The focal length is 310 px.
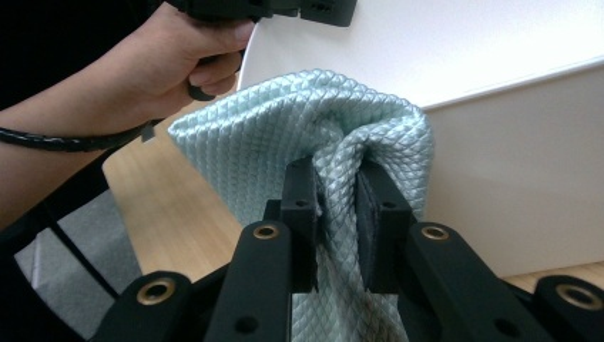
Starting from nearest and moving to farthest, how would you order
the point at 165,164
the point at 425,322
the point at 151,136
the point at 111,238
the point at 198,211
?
the point at 425,322
the point at 198,211
the point at 165,164
the point at 151,136
the point at 111,238

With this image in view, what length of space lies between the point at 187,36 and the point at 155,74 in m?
0.039

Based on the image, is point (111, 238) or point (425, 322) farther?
point (111, 238)

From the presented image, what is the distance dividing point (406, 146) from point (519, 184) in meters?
0.086

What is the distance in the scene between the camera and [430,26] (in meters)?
0.252

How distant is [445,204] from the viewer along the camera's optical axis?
0.155 meters

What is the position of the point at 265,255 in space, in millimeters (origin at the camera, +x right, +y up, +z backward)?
(-7, -18, -64)

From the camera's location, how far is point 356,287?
0.287ft

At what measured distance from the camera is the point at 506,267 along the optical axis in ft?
0.591

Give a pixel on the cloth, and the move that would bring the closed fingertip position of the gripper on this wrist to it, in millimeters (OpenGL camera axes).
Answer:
(299, 134), offset (-9, 17, 18)

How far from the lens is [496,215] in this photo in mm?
157

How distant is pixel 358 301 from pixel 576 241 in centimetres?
14.9

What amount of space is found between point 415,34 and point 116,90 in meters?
0.242

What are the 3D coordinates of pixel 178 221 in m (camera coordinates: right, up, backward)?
(-0.128, -0.053, -0.323)

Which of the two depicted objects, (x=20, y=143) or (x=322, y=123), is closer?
(x=322, y=123)

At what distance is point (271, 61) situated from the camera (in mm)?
222

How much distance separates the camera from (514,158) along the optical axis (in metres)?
0.134

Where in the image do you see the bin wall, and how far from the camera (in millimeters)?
(513, 164), 136 millimeters

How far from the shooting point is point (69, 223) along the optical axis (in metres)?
1.465
